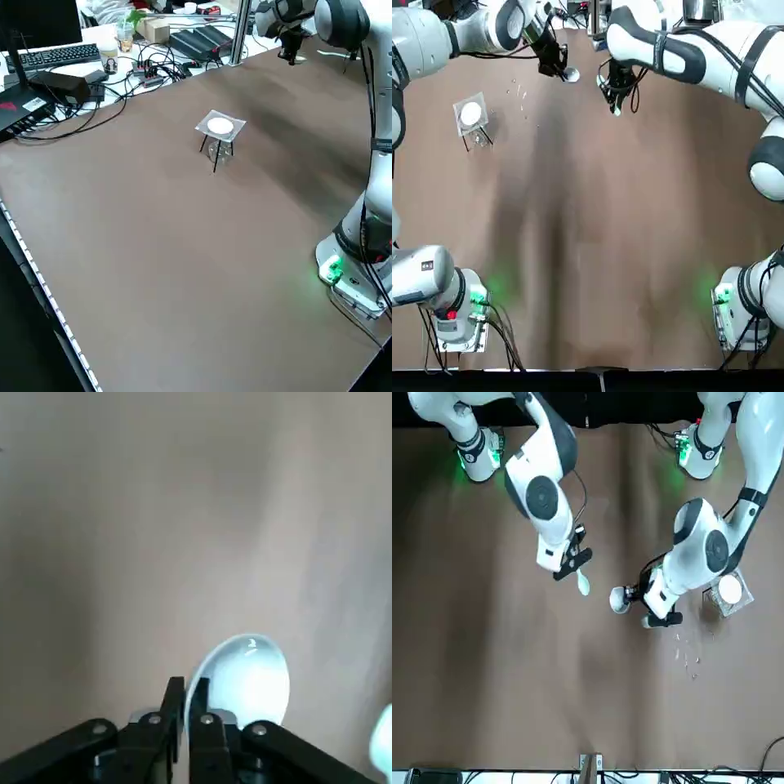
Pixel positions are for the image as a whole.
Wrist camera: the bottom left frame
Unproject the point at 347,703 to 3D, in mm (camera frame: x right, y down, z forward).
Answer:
(279, 213, 567)

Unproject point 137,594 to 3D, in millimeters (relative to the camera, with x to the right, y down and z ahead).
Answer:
(-65, 8, 357)

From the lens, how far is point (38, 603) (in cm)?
31.8

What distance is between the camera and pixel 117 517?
0.328m

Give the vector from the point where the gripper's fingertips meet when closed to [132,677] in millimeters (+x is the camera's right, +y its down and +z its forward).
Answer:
(-73, 54, 224)

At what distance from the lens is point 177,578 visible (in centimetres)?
37.1

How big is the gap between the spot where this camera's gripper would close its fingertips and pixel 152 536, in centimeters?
22.5

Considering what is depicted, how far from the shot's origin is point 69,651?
1.123ft

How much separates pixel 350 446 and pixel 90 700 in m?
0.465

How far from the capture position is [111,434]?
1.007ft

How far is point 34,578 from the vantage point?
31.1 cm

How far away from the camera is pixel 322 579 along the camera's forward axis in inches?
18.24

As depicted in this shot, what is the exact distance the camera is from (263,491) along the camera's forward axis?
1.272ft

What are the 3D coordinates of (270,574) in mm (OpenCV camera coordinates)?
(101, -18, 423)

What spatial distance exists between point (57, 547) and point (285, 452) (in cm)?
28.7

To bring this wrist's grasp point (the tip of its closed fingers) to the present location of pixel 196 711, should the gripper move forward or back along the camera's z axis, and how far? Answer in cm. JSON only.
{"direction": "back", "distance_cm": 3.8}

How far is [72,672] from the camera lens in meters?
0.349

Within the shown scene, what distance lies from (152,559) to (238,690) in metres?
0.219

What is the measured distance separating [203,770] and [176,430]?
0.328 metres

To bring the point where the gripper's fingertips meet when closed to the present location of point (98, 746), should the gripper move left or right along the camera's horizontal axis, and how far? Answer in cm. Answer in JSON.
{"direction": "left", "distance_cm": 2.8}

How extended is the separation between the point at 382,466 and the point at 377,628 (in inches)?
10.67

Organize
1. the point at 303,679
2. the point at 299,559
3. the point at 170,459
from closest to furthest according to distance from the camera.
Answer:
the point at 170,459
the point at 299,559
the point at 303,679

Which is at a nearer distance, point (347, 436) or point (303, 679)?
point (347, 436)

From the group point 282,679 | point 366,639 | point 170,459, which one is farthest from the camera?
point 366,639

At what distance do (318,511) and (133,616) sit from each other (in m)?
0.284

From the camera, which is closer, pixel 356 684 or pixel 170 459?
pixel 170 459
